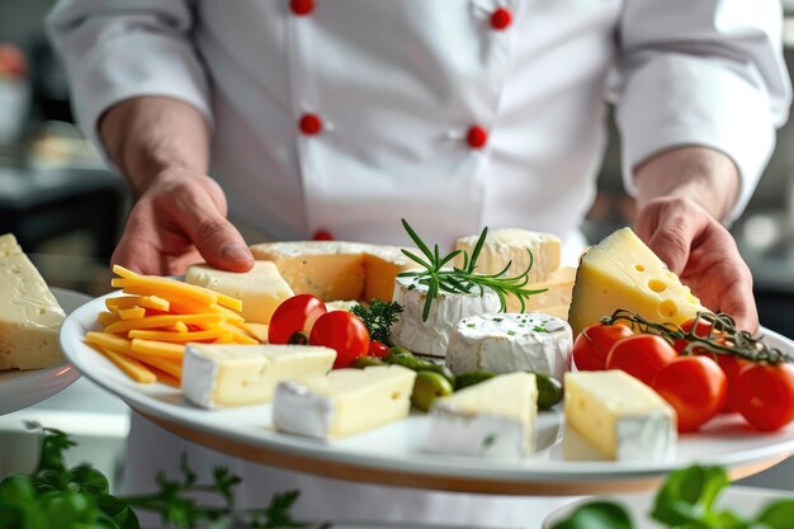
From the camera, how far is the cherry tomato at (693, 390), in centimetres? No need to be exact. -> About 103 cm.
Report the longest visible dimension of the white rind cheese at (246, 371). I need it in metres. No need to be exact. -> Looks like 0.10 m.
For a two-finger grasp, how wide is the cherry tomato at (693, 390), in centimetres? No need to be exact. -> About 4 cm, judging by the image.
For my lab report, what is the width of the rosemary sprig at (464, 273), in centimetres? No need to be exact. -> Around 11 cm, I'd say.
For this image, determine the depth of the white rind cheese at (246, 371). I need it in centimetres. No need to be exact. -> It's 103 cm away.
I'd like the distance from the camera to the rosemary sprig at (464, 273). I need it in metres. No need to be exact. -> The camera is 1.23 m from the rosemary sprig at (464, 273).
